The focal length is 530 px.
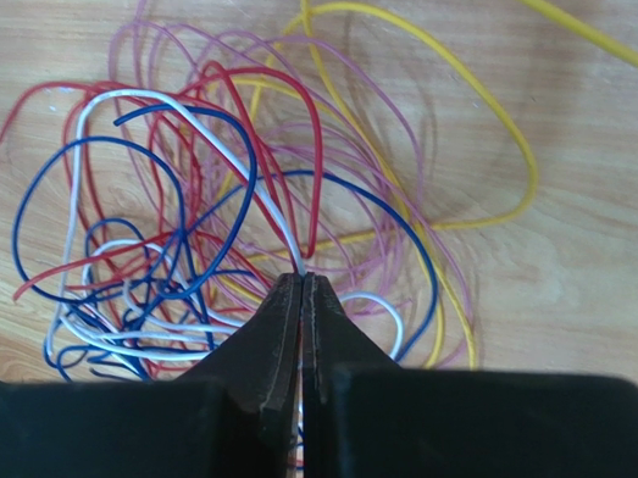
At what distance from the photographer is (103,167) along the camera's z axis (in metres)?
0.216

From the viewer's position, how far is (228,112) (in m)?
0.175

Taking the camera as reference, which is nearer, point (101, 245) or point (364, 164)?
point (364, 164)

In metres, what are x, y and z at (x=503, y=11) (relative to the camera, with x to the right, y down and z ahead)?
(0.047, -0.058, 0.133)

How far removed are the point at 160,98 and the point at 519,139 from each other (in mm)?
119

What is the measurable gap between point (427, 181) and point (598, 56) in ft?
0.182

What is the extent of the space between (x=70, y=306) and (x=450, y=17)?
0.219m

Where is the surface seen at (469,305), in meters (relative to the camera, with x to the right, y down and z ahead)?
(0.049, 0.022, 0.176)

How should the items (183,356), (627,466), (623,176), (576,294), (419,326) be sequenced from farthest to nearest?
(183,356), (419,326), (576,294), (623,176), (627,466)

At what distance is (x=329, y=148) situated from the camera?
0.170 meters

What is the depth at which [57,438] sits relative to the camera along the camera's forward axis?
0.032 metres

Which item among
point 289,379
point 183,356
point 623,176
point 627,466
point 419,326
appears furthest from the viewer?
point 183,356

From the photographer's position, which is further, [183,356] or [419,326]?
[183,356]

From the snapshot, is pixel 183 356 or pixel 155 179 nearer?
pixel 155 179

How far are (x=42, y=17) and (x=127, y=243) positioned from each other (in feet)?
0.314

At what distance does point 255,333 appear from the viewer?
0.099 m

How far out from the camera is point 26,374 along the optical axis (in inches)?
13.09

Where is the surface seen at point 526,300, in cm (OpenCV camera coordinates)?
(6.5, 1.9, 16.9)

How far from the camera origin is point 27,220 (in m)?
0.255

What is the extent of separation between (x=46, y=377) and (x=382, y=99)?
0.282 metres

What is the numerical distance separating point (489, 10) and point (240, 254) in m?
0.122

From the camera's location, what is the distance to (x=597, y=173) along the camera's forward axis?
0.142 meters

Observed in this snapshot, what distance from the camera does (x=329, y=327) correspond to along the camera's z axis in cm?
10.1
